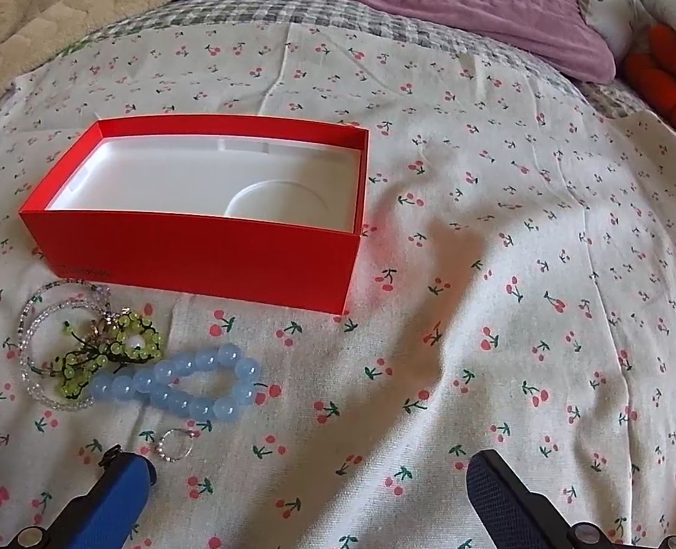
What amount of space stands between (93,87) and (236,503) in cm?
43.7

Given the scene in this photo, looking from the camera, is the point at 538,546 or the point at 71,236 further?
the point at 71,236

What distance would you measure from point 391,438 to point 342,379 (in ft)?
0.12

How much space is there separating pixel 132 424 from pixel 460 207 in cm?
24.3

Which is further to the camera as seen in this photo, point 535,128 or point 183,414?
point 535,128

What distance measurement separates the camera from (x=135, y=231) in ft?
0.52

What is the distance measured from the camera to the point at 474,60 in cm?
37.5

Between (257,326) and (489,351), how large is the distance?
0.407 ft

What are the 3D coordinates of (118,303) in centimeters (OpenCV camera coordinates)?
(-12.2, 1.2, 18.7)

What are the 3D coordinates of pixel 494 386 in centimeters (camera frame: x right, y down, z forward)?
(8.2, 5.4, 17.8)

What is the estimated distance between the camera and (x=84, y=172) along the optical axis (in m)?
0.19

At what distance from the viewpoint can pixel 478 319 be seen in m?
0.20

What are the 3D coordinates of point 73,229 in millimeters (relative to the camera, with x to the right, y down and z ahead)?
(-131, -29, 157)

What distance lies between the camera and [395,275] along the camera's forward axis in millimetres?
216

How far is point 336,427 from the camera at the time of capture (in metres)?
0.16

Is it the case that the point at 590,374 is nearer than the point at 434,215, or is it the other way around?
the point at 590,374

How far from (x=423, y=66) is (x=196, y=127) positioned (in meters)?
0.28

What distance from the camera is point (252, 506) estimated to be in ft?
0.43

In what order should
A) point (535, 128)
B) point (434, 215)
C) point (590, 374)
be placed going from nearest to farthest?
point (590, 374) → point (434, 215) → point (535, 128)

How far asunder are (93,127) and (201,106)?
0.12 metres

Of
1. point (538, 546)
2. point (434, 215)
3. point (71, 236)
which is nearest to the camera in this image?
point (538, 546)

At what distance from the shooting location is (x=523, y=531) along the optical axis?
66mm

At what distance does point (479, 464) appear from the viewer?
96 mm
